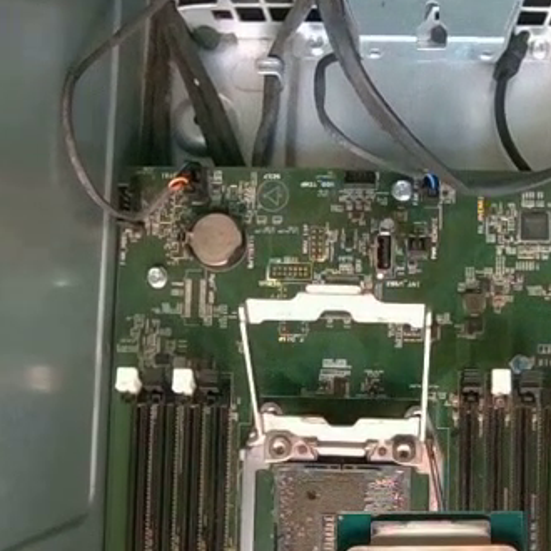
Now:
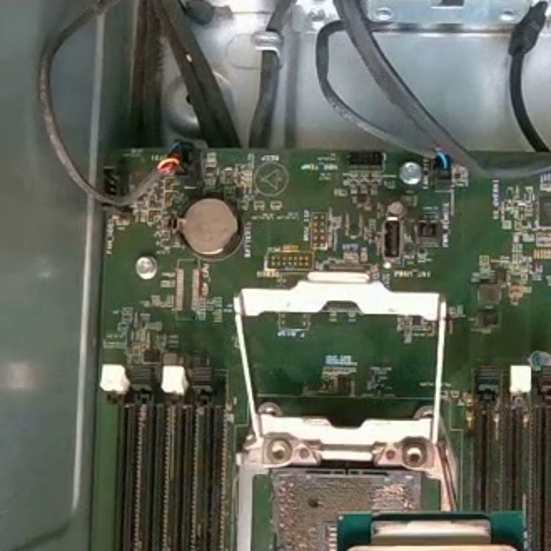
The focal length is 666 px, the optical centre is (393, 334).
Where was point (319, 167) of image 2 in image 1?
[317, 185]
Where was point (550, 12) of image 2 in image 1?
[532, 40]
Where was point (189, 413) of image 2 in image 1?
[196, 412]
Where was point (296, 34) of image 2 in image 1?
[296, 59]
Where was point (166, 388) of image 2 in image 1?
[175, 389]
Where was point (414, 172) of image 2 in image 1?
[405, 190]
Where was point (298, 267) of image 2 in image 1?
[297, 277]
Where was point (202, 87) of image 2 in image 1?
[209, 109]
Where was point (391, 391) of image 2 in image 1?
[383, 392]
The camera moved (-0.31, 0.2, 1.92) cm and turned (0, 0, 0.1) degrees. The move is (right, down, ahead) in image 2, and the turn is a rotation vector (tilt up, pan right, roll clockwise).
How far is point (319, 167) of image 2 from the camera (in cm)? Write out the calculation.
Same point in image 1: (317, 185)
Lens distortion: small
Without the rotation = (317, 185) rotated by (0, 0, -0.1) degrees = (317, 185)
Shift in y = 185 - 167 = 18 px
Pixels from centre = 185 - 334 = -149 px
Depth = (focal length * move down - pixels from centre * move ahead) / shift = (666 * 0.2 - (-149) * 1.92) / 18 = (133.2 - (-286.08)) / 18 = 419.28 / 18 = 23.3 cm
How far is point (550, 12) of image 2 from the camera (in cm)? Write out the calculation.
Same point in image 1: (532, 40)
Lens distortion: small
Without the rotation = (532, 40) rotated by (0, 0, -0.1) degrees = (531, 40)
Shift in y = 40 - 12 = 28 px
Pixels from centre = 40 - 334 = -294 px
Depth = (focal length * move down - pixels from centre * move ahead) / shift = (666 * 0.2 - (-294) * 1.92) / 28 = (133.2 - (-564.48)) / 28 = 697.68 / 28 = 24.9 cm
